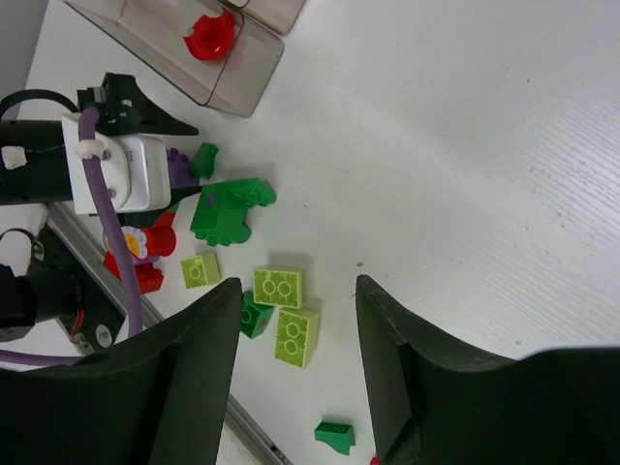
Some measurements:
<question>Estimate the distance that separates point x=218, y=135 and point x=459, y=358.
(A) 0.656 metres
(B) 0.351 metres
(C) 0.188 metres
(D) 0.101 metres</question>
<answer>(B) 0.351 metres</answer>
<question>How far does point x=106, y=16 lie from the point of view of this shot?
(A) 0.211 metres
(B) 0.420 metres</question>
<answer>(B) 0.420 metres</answer>
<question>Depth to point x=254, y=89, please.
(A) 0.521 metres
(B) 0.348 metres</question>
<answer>(B) 0.348 metres</answer>
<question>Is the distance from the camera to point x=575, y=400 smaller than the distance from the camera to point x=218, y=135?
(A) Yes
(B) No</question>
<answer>(A) Yes</answer>
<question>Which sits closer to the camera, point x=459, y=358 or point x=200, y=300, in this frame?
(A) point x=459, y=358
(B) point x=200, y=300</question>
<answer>(A) point x=459, y=358</answer>
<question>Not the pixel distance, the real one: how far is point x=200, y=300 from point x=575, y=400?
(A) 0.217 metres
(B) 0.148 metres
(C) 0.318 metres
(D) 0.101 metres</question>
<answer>(D) 0.101 metres</answer>
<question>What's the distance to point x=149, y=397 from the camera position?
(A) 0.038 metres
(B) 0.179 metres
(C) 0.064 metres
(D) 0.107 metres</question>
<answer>(C) 0.064 metres</answer>
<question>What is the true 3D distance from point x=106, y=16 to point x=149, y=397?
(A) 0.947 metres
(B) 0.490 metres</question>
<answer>(B) 0.490 metres</answer>
